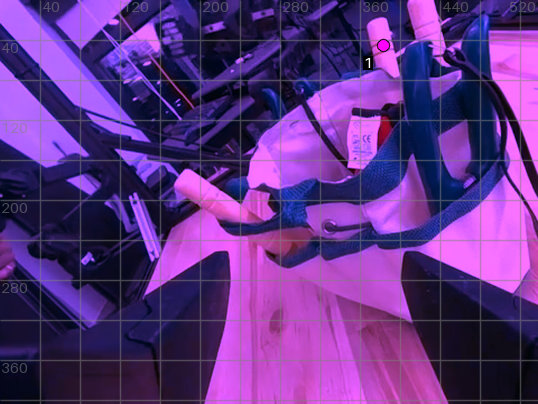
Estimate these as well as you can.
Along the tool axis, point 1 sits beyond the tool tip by 22.1 cm.
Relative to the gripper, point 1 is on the right.
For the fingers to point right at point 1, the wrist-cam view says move up.
